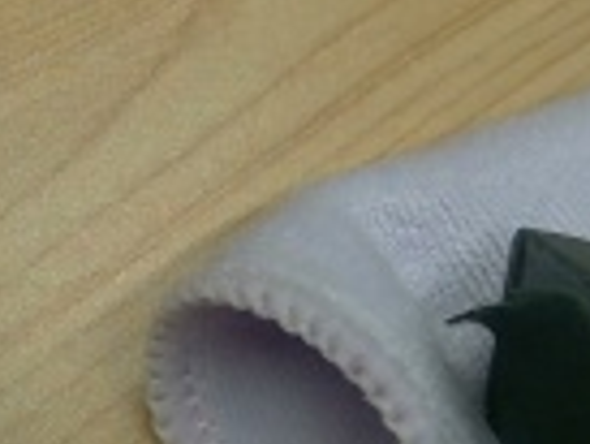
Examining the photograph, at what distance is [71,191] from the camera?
0.380 feet

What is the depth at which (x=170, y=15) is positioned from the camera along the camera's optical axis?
133 millimetres

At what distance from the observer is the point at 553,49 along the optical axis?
148 millimetres

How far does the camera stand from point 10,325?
4.14 inches

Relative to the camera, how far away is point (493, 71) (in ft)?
0.470

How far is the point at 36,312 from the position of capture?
0.351 ft

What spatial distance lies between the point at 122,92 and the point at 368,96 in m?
0.034

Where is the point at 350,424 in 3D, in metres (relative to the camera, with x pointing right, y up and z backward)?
(0.005, -0.021, -0.098)

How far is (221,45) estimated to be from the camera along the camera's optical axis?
133 mm

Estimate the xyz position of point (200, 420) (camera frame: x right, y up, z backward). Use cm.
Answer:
(-1.0, -2.0, -9.3)

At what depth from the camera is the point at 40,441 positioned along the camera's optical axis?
0.327 feet

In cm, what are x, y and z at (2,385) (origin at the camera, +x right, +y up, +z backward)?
(-3.3, -1.9, -10.2)

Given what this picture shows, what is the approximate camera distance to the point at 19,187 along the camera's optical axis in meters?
0.114
